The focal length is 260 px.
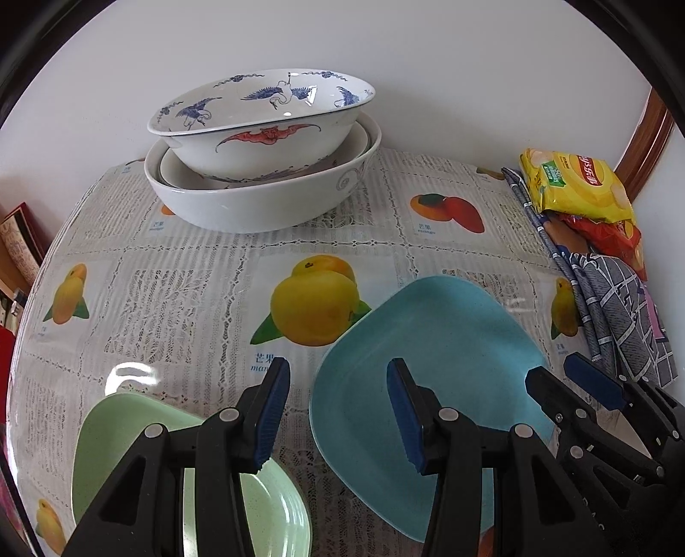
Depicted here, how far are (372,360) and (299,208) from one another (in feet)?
0.341

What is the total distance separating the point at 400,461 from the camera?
0.122 meters

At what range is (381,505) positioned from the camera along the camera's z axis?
97mm

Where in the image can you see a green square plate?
(124, 446)

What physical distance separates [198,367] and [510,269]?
26.4 centimetres

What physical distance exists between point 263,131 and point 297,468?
7.28 inches

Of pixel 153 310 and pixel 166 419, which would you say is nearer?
pixel 166 419

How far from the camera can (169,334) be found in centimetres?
15.0

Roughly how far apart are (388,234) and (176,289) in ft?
0.563

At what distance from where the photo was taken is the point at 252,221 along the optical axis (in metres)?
0.161

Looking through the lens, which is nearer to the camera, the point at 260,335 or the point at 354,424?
the point at 354,424

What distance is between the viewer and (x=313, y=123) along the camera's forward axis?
0.414 ft

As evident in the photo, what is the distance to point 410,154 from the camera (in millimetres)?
297

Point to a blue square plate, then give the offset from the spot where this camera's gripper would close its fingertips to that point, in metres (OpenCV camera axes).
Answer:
(433,356), offset (0.057, 0.000, 0.019)

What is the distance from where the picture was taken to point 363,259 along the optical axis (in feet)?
0.626

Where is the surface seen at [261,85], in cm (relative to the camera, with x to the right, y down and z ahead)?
(-8.0, -22.2, 20.0)

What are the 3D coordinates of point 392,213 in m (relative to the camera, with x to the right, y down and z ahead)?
(0.048, -0.076, 0.225)

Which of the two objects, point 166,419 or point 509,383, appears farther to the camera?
point 509,383

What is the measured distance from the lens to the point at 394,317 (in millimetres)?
149
